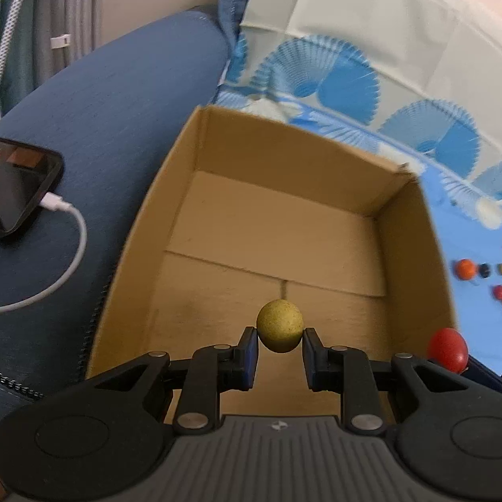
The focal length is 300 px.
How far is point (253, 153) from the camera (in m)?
0.342
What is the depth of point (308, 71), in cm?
49.2
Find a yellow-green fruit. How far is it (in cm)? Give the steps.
Location: (279, 320)
Opposite edges: (279, 299), (279, 352)
Size in the image = 352 - 299 = 53 px
True size ≈ 2.6 cm
Depth = focal length · true size / size in the image = 300 · 2.6 / 53 = 14.7 cm
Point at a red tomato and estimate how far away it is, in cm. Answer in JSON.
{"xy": [448, 348], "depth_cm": 16.5}
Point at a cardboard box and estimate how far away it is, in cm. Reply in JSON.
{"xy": [255, 211], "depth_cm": 36.1}
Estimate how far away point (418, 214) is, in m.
0.328
